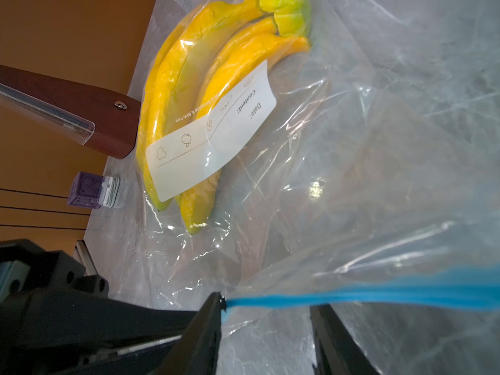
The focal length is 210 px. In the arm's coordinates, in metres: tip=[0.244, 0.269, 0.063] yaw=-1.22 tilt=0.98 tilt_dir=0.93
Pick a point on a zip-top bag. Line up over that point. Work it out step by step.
Zip-top bag: pixel (362, 162)
Spot straight below the gripper: (317, 290)
Error right in the picture ~ 0.035 m
Error up in the picture ~ 0.072 m
Picture right, in the arm's axes = (cos(yaw), sin(yaw)) = (cos(-1.22), sin(-1.22)) = (0.344, -0.939)
Picture up, in the arm's axes = (-sin(yaw), cos(yaw)) = (0.939, 0.344)
Move = error right * picture right + error up * picture up = 0.035 * (0.344, -0.939) + 0.072 * (0.939, 0.344) = (0.080, -0.008) m
New position = tip + move = (0.244, 0.269) + (0.080, -0.008) = (0.324, 0.261) m
Distance to move = sqrt(0.080**2 + (-0.008)**2) = 0.080 m
Lined up before moving (within 0.02 m)? 0.080 >= 0.02, so no
